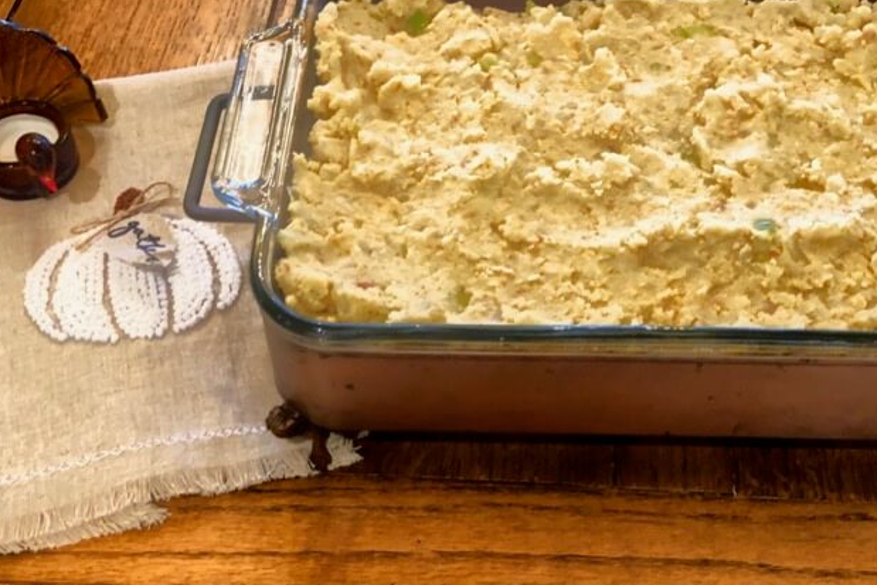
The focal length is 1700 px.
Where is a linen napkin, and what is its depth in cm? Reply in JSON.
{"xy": [88, 394], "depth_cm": 77.8}
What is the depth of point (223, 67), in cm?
90.6
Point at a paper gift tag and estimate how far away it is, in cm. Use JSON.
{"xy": [142, 241], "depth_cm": 83.1}
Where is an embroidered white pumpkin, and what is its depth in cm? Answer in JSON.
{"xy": [132, 282], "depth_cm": 81.6}
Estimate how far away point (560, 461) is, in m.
0.758
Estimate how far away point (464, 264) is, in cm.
74.2
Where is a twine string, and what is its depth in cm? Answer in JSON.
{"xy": [126, 213], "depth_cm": 84.5}
